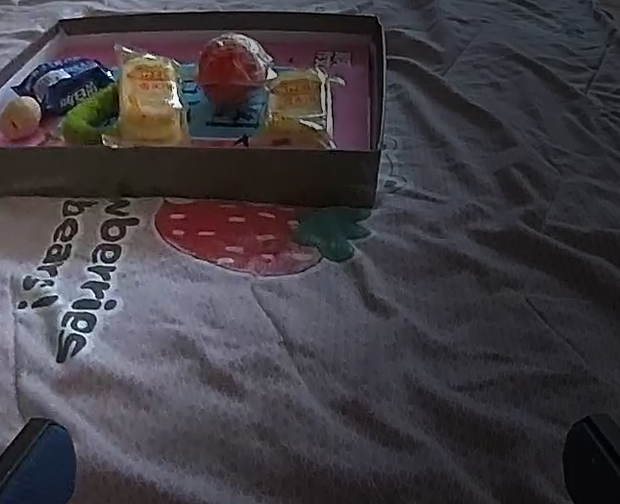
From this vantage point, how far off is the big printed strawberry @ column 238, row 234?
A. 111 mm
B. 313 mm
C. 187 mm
B

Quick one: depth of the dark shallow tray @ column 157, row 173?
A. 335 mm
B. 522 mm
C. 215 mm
A

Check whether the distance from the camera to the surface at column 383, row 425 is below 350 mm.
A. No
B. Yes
B

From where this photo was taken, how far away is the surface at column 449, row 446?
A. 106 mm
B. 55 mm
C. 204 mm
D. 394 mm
C

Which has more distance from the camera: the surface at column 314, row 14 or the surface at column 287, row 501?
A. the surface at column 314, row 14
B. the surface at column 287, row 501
A

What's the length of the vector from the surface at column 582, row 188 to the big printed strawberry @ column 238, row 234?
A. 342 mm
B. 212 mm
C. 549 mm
B

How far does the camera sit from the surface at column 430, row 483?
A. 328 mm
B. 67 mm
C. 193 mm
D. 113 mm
C

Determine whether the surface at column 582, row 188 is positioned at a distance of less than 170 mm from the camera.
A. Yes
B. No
B

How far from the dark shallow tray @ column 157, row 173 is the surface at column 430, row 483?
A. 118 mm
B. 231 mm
B

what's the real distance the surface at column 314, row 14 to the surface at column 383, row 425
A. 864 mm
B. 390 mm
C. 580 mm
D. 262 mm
B

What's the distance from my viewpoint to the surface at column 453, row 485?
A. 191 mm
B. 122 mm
A

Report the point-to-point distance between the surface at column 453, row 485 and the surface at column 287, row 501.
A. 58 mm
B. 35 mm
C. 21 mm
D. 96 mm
A

